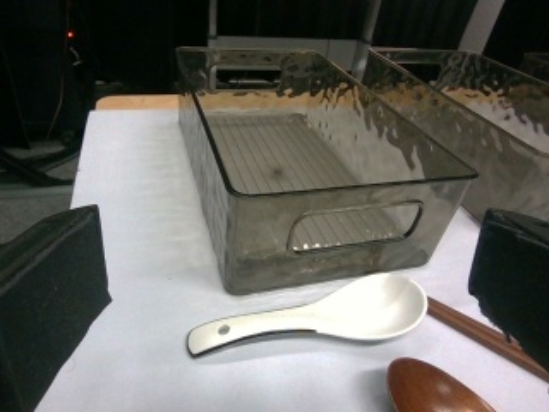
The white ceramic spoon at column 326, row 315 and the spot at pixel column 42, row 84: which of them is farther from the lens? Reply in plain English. The spot at pixel column 42, row 84, by depth.
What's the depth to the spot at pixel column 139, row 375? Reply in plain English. Looks like 180 millimetres.
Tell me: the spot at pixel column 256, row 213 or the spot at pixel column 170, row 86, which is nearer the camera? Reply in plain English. the spot at pixel column 256, row 213
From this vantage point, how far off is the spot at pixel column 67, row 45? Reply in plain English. Somewhere near 1255 millimetres.
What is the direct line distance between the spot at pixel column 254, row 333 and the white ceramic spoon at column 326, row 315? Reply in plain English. About 43 millimetres.
